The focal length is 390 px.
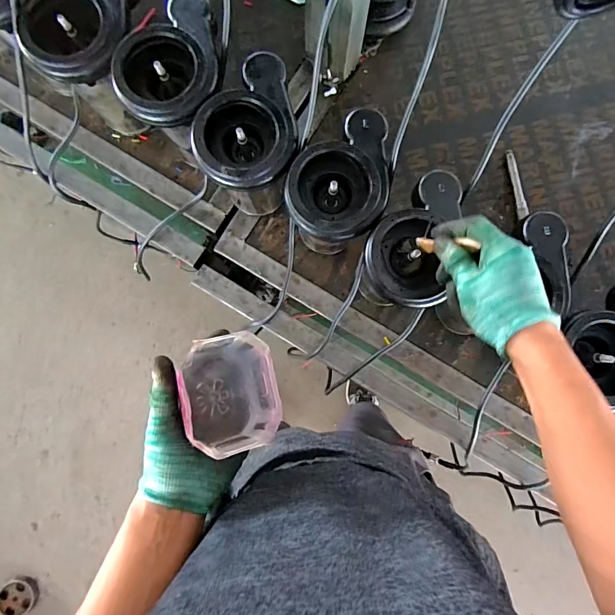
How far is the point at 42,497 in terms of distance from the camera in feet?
4.494

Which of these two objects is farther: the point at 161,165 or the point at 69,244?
the point at 69,244

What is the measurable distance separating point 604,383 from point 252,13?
2.567 ft

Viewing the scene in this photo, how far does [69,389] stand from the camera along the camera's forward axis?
1.422m

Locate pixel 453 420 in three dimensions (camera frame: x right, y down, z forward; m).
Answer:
(0.227, 0.172, 0.593)

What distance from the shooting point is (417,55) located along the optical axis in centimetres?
64.6

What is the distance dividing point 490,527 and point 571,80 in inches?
50.67

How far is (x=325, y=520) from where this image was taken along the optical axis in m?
0.330

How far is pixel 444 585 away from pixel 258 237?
1.669 ft

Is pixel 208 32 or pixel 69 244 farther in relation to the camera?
pixel 69 244

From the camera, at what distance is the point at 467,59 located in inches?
25.50

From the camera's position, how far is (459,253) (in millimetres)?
372

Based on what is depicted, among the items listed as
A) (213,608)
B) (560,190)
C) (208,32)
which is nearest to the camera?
(213,608)

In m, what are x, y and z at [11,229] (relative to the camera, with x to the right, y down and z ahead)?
(-1.101, -0.296, 1.520)

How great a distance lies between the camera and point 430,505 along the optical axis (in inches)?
16.25

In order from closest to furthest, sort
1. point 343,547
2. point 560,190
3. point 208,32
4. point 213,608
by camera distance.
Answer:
point 213,608 → point 343,547 → point 208,32 → point 560,190

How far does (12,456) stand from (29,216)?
85.5cm

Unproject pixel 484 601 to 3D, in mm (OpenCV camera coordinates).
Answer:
(105, 173, 231)

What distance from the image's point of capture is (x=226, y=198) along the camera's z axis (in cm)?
64.0

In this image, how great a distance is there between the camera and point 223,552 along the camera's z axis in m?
0.315

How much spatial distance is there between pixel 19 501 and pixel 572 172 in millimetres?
1795

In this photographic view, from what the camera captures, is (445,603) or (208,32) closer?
(445,603)

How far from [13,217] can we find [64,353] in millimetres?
573
